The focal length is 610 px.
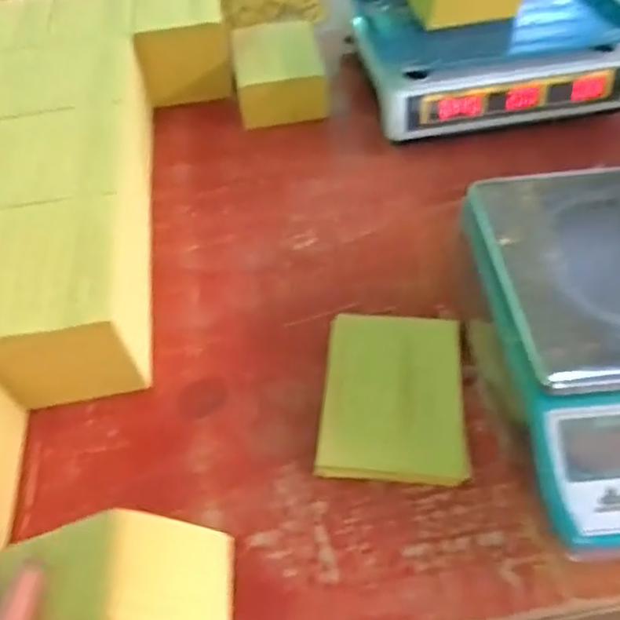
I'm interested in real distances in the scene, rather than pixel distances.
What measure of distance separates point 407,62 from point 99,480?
577 millimetres

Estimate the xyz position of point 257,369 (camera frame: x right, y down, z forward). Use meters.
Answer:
(-0.050, 0.056, 0.576)

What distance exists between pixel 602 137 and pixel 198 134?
0.519 metres

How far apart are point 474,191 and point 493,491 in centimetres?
26.1

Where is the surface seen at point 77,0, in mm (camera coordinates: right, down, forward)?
(-333, -443, 869)

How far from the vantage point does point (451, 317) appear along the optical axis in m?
0.587

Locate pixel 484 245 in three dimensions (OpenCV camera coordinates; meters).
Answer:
(0.149, -0.055, 0.520)

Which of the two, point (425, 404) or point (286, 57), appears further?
point (286, 57)

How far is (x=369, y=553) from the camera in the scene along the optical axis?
45.5 centimetres

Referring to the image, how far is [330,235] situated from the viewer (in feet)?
2.222

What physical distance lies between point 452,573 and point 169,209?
0.493 m

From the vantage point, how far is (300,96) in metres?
0.792

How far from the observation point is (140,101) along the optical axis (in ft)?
2.575

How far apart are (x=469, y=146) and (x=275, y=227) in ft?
0.914

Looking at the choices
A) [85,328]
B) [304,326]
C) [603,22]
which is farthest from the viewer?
[603,22]

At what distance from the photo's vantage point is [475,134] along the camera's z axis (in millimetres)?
786

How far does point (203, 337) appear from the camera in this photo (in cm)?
60.1

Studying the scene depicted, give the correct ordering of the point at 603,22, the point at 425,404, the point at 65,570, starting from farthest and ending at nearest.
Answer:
the point at 603,22 → the point at 425,404 → the point at 65,570

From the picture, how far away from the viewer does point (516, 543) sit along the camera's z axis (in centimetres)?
45.1

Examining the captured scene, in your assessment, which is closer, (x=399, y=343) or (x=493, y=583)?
(x=493, y=583)

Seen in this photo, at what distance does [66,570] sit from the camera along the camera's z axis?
33.4cm

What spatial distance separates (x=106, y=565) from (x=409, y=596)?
0.221 meters

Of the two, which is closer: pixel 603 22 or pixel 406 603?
pixel 406 603
